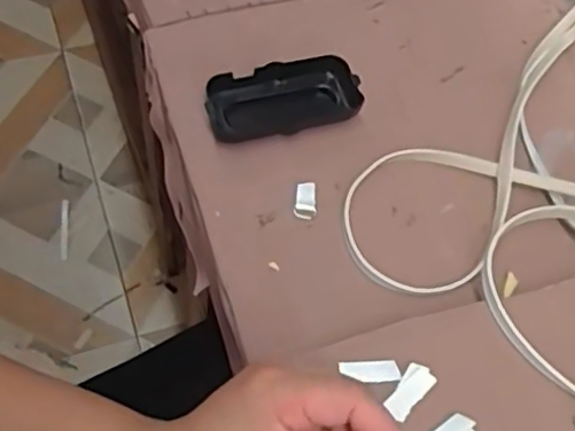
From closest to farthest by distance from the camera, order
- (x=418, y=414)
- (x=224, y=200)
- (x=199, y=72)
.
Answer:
(x=418, y=414) < (x=224, y=200) < (x=199, y=72)

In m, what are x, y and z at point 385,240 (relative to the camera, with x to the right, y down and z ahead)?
(0.068, 0.017, 0.497)

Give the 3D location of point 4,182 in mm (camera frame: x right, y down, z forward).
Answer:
(-480, -56, 1213)

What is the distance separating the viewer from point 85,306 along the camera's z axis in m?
1.15

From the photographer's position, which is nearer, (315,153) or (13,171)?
(315,153)

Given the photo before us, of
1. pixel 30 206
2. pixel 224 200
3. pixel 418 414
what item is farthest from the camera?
pixel 30 206

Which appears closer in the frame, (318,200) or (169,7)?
(318,200)

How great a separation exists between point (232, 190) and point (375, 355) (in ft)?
0.51

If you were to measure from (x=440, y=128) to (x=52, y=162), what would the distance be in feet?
2.89

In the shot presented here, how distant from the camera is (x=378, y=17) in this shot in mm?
589

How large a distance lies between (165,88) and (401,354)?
26.7 cm

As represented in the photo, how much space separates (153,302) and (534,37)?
0.77 metres

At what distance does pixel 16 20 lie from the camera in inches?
53.96

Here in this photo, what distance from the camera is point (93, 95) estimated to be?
1.32m

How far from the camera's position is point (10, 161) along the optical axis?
4.036 ft

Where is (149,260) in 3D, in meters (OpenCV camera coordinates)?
(-0.229, 0.075, 1.183)

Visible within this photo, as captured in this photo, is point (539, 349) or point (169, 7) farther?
point (169, 7)

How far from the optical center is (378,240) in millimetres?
496

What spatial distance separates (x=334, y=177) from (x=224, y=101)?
0.10 meters

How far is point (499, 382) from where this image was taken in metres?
0.43

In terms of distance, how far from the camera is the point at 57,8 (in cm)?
138.3

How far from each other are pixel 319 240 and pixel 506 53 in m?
0.23

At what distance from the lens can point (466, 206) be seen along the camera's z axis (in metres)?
0.51
